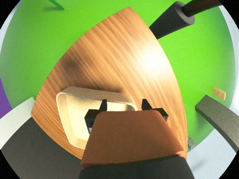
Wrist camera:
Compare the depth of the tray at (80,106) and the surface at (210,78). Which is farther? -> surface at (210,78)
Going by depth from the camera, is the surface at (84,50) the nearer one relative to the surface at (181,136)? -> Yes
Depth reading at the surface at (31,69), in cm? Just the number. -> 89.3
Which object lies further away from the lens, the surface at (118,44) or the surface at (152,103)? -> surface at (152,103)
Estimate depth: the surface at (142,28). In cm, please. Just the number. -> 16.0
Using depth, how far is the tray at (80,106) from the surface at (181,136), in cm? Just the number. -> 50.0
